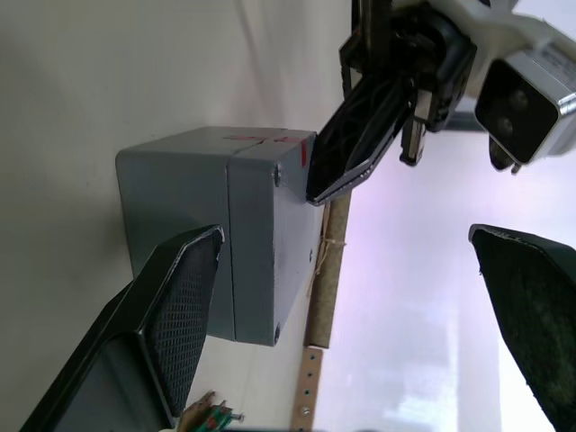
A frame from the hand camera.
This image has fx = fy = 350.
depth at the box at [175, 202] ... 4.1 in.
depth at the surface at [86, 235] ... 4.0 in.
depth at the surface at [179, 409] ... 2.7 in.
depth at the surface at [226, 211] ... 4.0 in.
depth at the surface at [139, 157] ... 4.1 in.
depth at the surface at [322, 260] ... 25.4 in.
